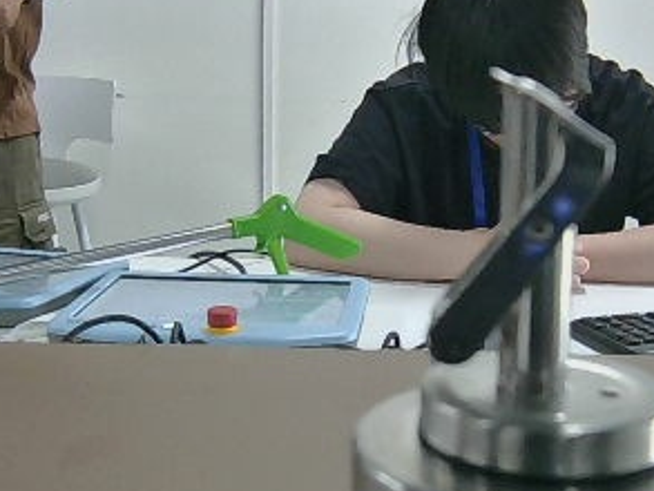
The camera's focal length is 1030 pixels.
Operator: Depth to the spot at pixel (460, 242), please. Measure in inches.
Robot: 49.3 in
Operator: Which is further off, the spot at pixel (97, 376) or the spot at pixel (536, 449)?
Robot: the spot at pixel (97, 376)
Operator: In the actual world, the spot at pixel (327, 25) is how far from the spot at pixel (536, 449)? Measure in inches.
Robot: 97.3 in
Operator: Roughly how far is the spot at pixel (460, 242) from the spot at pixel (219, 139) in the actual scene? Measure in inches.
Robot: 55.8 in
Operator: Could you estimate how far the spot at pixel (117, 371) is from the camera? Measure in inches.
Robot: 25.4 in
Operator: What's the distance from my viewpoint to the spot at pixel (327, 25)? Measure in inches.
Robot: 99.5 in
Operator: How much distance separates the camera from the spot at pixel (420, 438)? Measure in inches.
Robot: 5.2 in
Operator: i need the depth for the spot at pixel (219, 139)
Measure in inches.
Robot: 101.5 in
